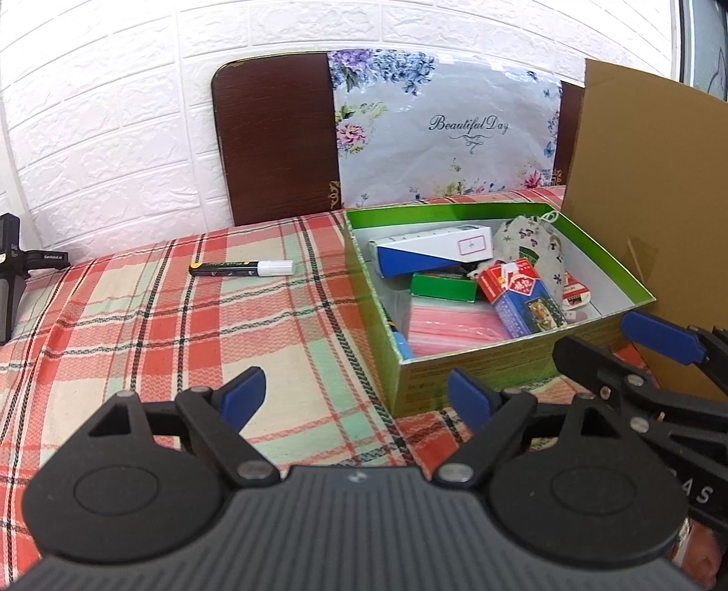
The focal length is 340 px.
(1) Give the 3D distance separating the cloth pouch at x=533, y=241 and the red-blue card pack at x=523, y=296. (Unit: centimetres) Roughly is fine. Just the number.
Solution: 8
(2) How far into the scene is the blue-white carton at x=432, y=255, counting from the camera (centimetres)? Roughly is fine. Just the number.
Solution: 31
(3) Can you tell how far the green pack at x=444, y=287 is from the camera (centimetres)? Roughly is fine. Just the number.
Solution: 29
